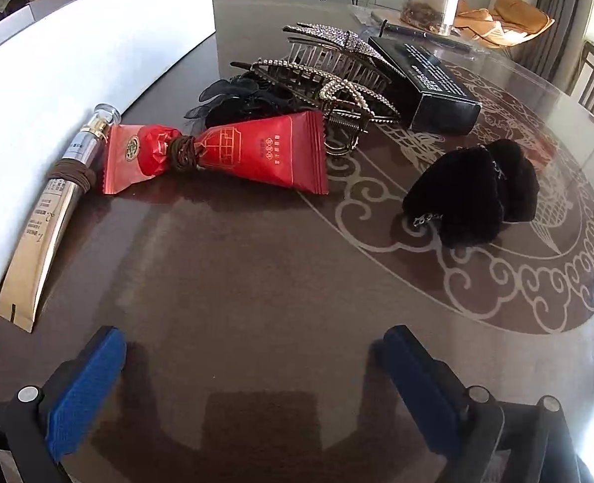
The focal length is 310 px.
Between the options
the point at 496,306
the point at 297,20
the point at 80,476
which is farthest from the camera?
the point at 297,20

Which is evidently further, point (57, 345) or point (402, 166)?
point (402, 166)

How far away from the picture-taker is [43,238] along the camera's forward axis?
0.113m

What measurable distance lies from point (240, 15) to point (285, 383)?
443 millimetres

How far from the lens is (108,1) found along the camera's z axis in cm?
12.7

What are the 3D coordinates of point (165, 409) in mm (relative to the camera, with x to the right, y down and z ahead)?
(-48, 65, 97)

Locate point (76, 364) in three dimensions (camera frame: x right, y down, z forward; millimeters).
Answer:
(-66, 39, 71)

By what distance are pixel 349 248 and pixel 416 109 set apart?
0.385 ft

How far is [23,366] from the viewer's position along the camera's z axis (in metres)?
0.091

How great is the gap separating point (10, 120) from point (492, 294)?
0.870ft

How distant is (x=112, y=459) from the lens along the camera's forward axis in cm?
8.1

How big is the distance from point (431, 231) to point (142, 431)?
16.5 cm

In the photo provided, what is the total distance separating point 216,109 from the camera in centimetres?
15.8

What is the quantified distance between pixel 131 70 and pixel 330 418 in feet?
0.838

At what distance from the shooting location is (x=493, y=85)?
295 mm

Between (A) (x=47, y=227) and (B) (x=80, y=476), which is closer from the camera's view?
(B) (x=80, y=476)

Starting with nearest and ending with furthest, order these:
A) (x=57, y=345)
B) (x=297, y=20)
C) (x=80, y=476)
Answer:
(x=80, y=476) → (x=57, y=345) → (x=297, y=20)

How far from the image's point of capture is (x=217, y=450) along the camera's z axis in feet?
0.299

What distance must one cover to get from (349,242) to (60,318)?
0.472 feet

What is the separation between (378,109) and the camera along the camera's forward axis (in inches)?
7.89

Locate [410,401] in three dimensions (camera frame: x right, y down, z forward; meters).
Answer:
(0.040, 0.052, 0.088)

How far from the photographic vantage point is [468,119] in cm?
19.3
